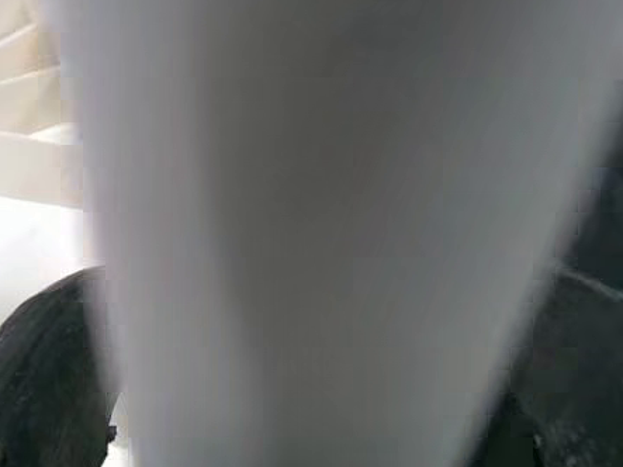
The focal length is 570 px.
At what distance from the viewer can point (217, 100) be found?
48 mm

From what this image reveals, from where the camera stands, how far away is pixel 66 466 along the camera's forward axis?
69mm

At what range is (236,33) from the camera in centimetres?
4.5

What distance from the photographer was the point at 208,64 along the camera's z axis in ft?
0.153

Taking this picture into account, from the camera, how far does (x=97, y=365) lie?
70 millimetres

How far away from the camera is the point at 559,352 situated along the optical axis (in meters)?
0.077

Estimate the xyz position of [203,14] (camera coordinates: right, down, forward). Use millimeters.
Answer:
(-9, -18, 45)

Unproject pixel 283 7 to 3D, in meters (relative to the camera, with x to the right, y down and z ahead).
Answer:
(-0.002, -0.018, 0.044)

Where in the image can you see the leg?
(334, 207)

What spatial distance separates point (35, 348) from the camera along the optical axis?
0.205ft

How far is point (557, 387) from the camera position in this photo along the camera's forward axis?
0.248 ft
